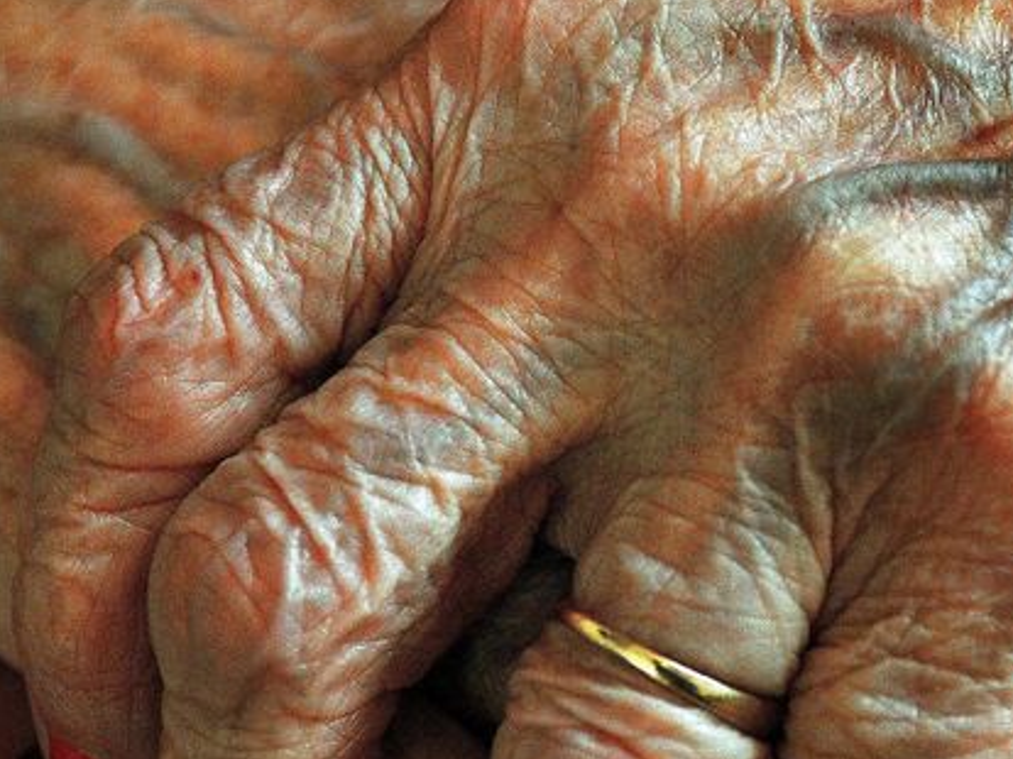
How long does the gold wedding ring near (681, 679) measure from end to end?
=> Around 0.7 inches long.
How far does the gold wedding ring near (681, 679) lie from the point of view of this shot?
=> Estimated at 10.1 inches.
